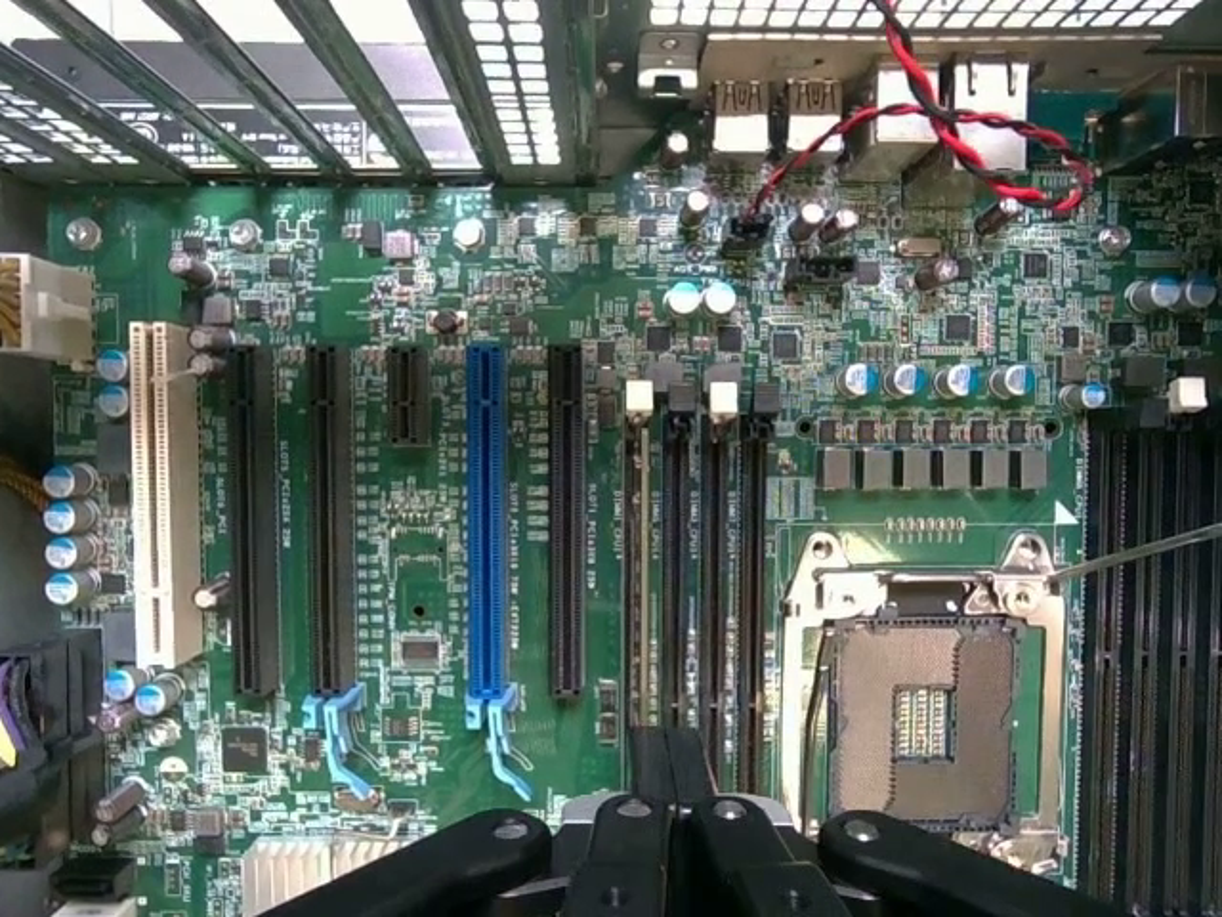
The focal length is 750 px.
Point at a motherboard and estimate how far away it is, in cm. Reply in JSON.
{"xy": [461, 486], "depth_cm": 20.1}
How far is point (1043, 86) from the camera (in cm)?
18.1
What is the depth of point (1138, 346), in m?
0.20
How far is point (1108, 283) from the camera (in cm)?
20.0
